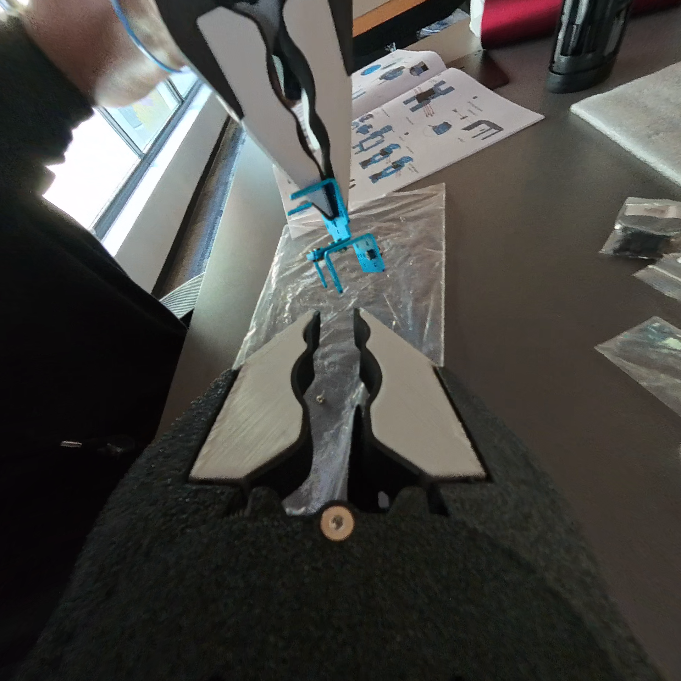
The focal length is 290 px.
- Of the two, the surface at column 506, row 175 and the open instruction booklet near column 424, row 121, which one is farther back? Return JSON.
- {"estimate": "open instruction booklet near column 424, row 121"}
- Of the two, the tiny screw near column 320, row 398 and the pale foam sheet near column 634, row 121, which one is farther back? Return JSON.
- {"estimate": "pale foam sheet"}
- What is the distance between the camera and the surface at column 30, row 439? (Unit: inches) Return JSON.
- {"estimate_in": 8.9}
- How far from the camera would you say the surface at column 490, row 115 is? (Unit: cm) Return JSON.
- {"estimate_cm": 32.3}
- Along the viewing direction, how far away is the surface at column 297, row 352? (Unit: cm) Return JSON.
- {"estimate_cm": 10.2}
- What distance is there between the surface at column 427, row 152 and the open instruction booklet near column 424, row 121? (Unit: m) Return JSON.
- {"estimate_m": 0.072}
